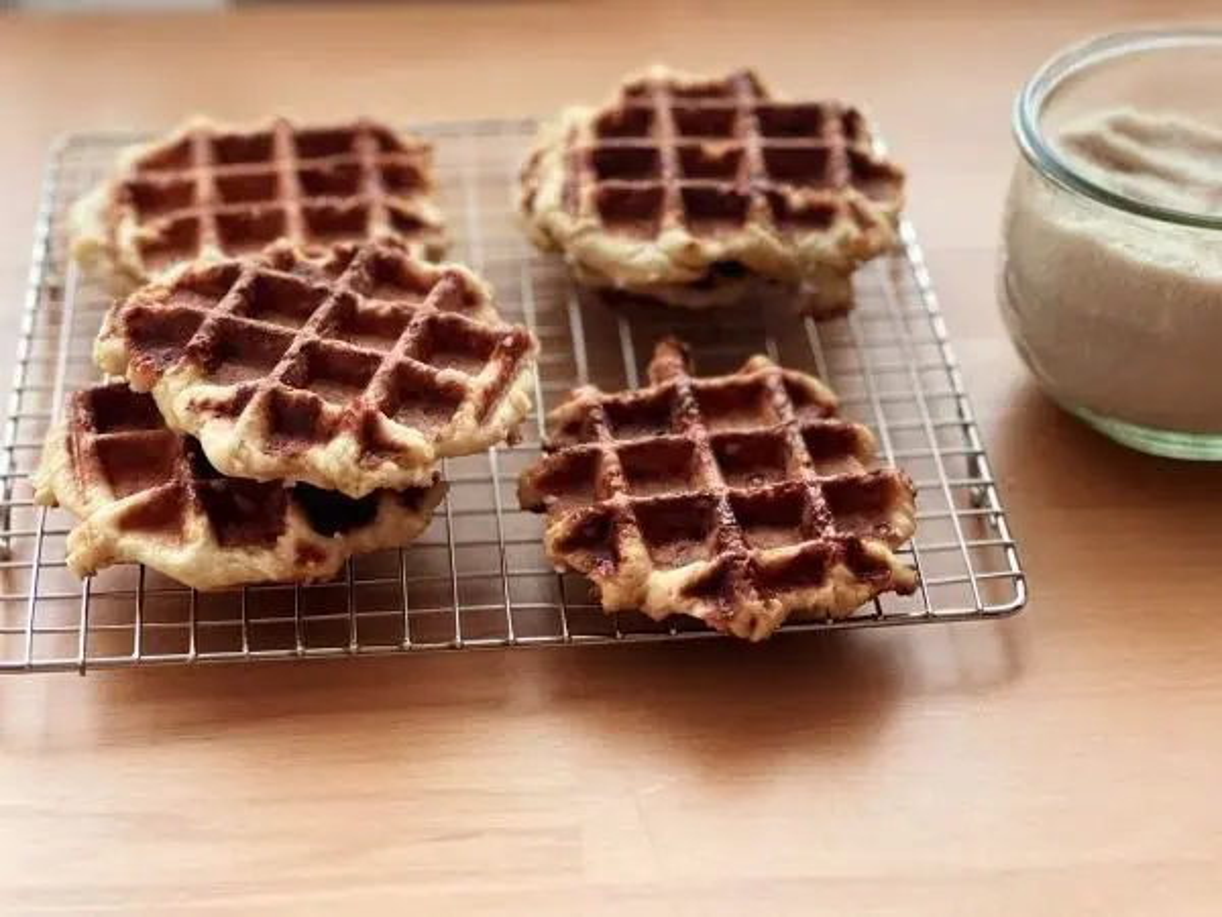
Depth reading at the golden brown waffle at 326,363 (centimeters)? Just the number.
60.3

Depth reading at pixel 658,502 (centimeters)? Just the number.
59.5

Depth reading at pixel 1041,693 (centimeters)? Just the number.
59.3

Depth reading at pixel 683,402 (centimeters)? Just the number.
62.6

Depth reading at pixel 178,699 (centimeters)? Just the number.
58.4

